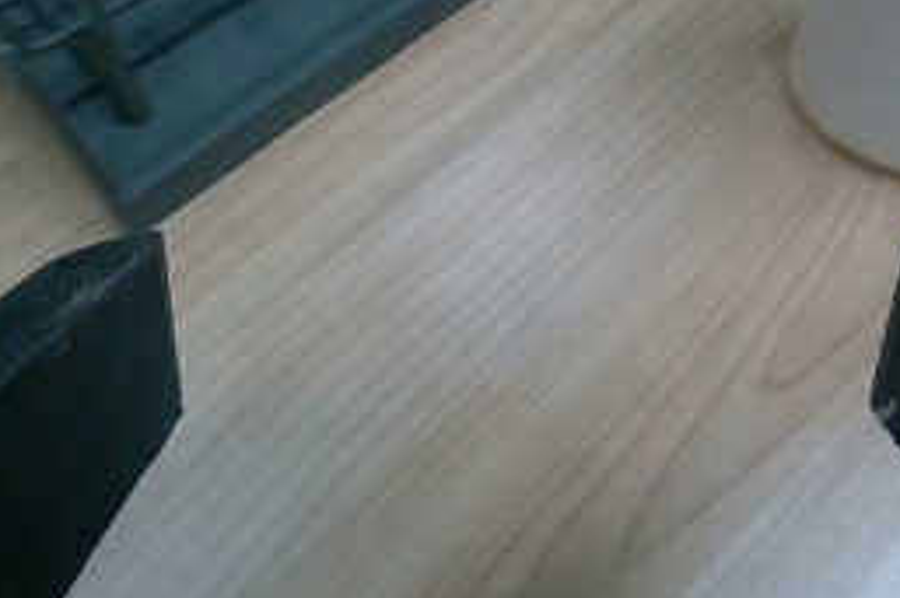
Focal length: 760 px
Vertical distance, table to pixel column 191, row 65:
2.1 centimeters
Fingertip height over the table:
5.8 centimeters
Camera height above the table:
15.5 centimeters
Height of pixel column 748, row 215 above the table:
0.0 centimeters
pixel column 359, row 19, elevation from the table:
1.6 centimeters
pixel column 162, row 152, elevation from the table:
1.6 centimeters
